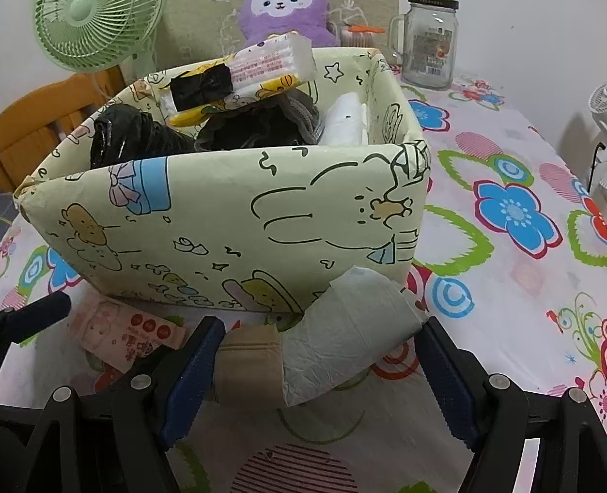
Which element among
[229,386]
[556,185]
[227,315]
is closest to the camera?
[229,386]

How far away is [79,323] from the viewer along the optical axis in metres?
0.156

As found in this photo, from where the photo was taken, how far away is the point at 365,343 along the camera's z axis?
101 millimetres

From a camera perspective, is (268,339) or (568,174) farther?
(568,174)

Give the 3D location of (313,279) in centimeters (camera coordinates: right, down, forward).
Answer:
(0.4, 1.4, 12.3)

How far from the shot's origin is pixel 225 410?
0.125 meters

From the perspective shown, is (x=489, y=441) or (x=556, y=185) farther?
(x=556, y=185)

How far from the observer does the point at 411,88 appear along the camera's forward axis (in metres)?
0.355

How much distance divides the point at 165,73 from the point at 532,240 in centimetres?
30.9

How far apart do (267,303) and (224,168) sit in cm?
7.8

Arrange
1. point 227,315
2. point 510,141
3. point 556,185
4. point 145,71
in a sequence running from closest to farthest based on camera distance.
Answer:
point 227,315
point 556,185
point 510,141
point 145,71

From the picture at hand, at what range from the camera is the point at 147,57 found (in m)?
0.357

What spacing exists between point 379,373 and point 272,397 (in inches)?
2.28

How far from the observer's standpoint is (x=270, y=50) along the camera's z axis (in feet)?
0.344

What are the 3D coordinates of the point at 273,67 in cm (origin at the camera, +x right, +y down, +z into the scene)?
(-1.3, -7.5, 10.9)

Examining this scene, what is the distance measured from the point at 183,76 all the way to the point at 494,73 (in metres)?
0.581

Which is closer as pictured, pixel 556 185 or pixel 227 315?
pixel 227 315

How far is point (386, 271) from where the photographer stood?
11.7 cm

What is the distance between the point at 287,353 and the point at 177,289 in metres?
0.070

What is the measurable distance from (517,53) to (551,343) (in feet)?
1.856

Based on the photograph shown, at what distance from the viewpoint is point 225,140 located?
0.507 ft

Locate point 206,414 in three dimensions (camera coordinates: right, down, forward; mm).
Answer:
(-48, 82, 124)

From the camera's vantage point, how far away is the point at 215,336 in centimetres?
10.5
